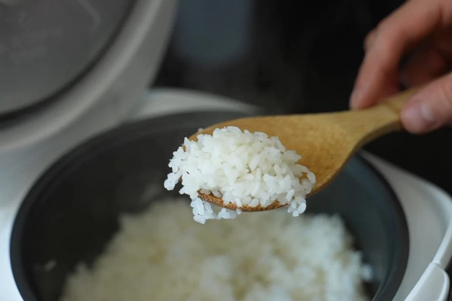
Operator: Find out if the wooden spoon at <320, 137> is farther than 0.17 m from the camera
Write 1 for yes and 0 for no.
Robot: 1
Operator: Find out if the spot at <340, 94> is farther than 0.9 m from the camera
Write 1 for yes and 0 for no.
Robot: 0
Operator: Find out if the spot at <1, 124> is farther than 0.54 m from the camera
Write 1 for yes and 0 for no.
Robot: 0
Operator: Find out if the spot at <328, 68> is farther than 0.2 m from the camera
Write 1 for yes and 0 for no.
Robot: 1
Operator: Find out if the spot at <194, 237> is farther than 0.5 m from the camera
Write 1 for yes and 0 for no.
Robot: 0
